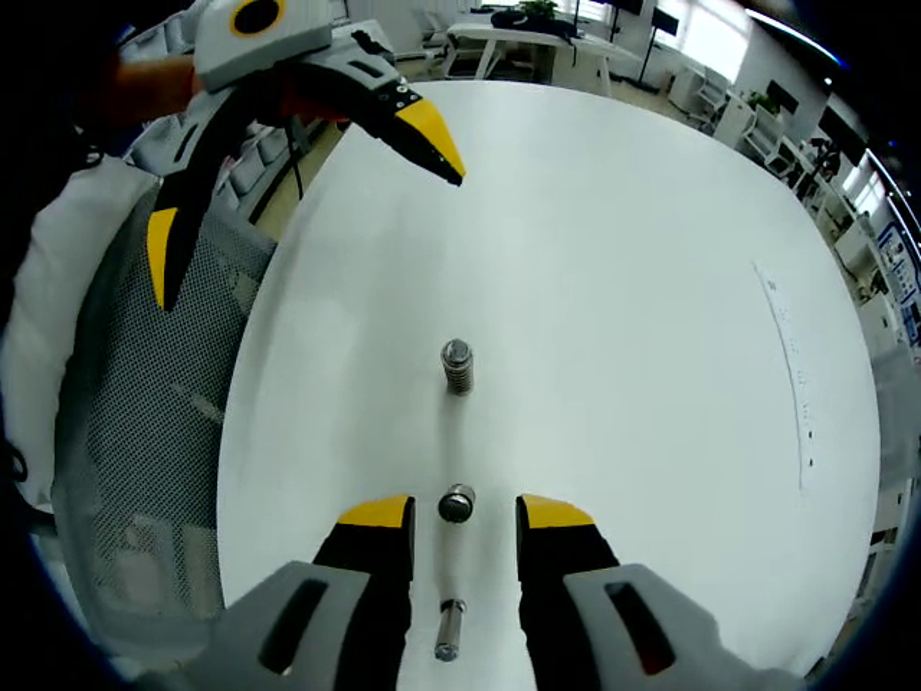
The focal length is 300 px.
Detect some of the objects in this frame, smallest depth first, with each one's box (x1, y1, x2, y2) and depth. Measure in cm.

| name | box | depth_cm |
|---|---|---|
| metal bolt | [437, 484, 476, 524] | 12.2 |
| metal bolt | [442, 338, 473, 396] | 14.8 |
| white desk | [217, 82, 879, 690] | 22.2 |

